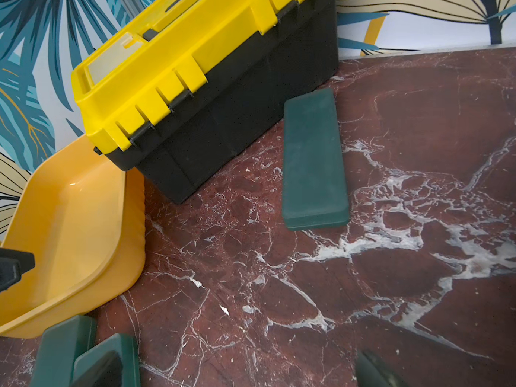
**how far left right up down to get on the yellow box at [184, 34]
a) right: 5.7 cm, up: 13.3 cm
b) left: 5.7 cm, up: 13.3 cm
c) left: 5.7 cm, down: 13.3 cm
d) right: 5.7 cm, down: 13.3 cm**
b

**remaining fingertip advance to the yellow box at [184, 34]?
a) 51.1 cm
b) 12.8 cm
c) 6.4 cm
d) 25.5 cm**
d

